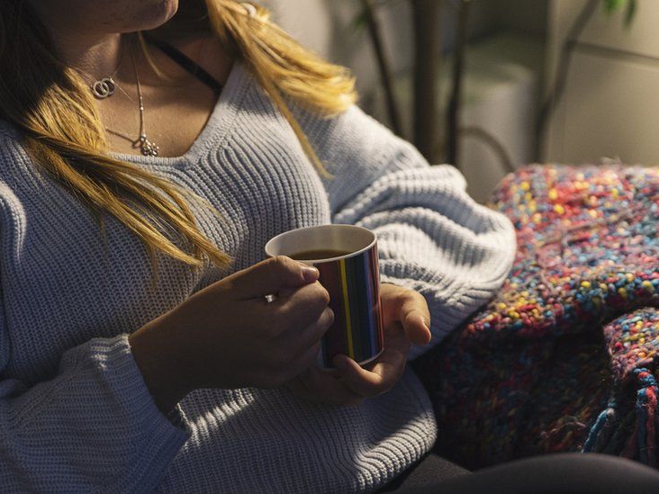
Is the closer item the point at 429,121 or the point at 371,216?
the point at 371,216

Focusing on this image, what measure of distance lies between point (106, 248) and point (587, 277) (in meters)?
0.46

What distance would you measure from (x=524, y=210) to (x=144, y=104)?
46cm

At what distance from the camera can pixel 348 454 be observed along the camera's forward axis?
2.62 feet

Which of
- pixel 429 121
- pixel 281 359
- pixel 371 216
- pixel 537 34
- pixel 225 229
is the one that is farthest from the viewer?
pixel 537 34

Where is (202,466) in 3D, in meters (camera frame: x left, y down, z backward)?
(0.11, 0.20, -0.77)

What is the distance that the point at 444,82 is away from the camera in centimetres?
198

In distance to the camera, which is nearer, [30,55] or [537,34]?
[30,55]

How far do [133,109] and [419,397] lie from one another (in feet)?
1.36

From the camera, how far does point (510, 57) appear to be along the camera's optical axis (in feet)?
6.66

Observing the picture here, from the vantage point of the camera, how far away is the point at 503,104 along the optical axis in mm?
1888

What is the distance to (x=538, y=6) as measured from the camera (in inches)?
82.6

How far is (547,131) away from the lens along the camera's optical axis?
1928 millimetres

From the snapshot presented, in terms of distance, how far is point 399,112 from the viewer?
171 cm

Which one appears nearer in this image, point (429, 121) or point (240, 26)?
point (240, 26)

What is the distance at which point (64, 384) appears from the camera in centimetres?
70

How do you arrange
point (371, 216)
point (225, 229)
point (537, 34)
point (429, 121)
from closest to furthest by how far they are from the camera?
1. point (225, 229)
2. point (371, 216)
3. point (429, 121)
4. point (537, 34)

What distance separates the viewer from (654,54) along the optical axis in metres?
1.66

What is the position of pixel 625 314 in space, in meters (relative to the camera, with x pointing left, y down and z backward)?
(-0.28, 0.06, -0.81)

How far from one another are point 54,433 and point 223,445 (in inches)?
6.2

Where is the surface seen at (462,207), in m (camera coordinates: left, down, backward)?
(-0.15, -0.05, -0.99)

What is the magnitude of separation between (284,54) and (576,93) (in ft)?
3.29

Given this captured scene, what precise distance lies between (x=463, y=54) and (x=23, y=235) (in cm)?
111
